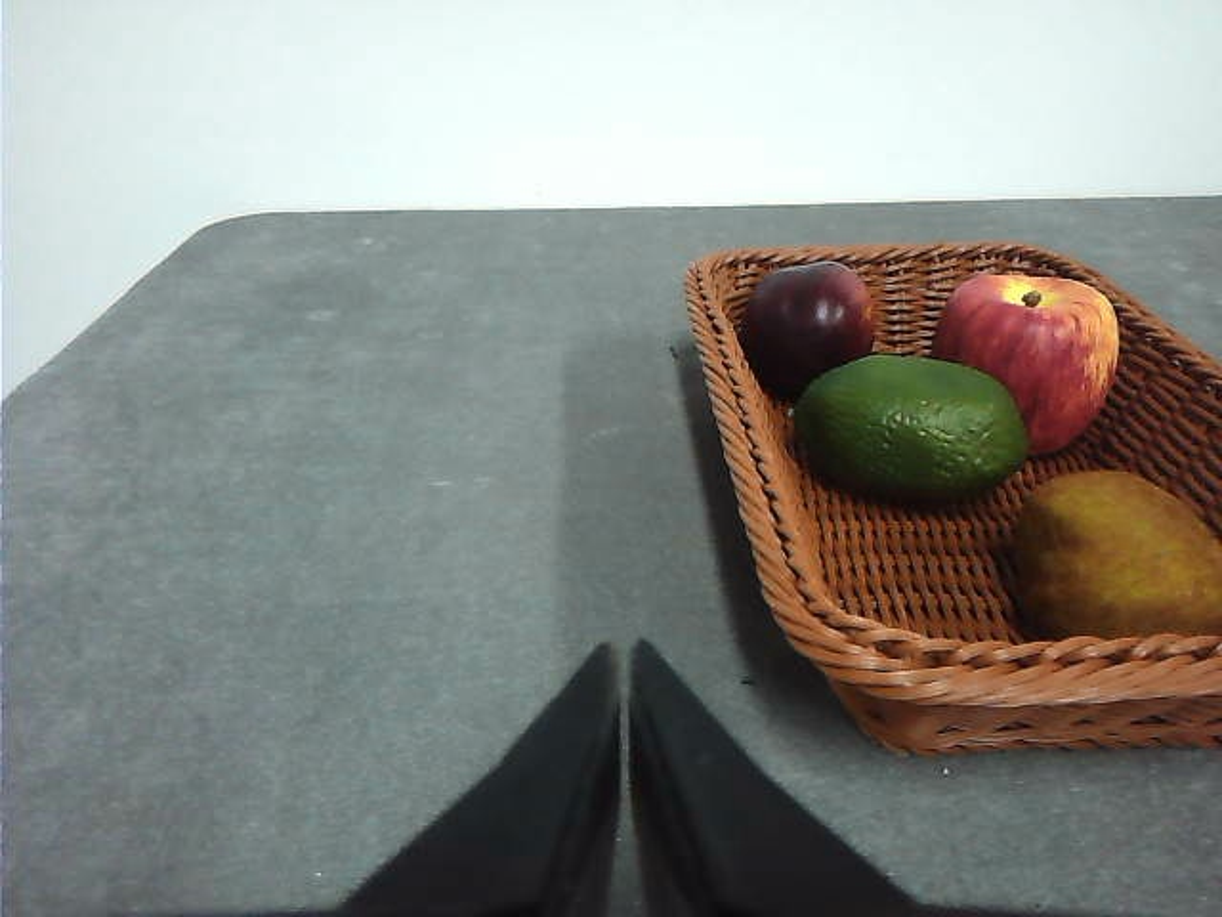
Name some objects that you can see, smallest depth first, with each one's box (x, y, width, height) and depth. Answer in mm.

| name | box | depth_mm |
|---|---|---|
| brown pear | [1014, 472, 208, 166] | 252 |
| brown wicker basket | [685, 243, 537, 510] | 287 |
| green avocado | [794, 353, 233, 149] | 313 |
| red apple | [932, 275, 187, 178] | 332 |
| red apple | [743, 262, 131, 137] | 379 |

